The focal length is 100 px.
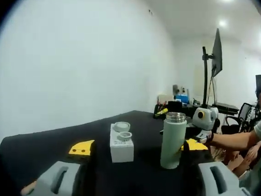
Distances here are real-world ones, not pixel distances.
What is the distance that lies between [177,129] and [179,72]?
7.943 feet

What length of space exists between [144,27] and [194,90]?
1.876 meters

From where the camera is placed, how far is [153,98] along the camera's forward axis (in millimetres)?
1325

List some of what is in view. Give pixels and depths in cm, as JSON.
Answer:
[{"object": "white box", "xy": [121, 149], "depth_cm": 24.7}]

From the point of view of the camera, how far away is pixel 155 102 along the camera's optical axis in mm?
1402

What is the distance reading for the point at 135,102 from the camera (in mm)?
1006

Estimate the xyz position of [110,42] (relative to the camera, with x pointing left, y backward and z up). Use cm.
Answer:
(17.0, -66.8, 43.4)

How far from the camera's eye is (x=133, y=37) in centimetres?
88.5

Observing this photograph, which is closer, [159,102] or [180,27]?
[159,102]

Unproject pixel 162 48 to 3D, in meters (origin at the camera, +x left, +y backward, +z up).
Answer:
(-0.545, -1.489, 0.881)

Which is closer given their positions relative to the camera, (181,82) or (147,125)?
(147,125)

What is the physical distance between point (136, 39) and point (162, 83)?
890 millimetres

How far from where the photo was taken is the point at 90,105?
1.978ft

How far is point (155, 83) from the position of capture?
4.422 feet

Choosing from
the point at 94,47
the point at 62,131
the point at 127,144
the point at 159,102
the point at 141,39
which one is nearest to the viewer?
the point at 127,144

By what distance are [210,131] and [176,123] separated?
158mm

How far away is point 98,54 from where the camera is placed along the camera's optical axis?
0.610 metres

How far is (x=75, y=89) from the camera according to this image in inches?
20.02
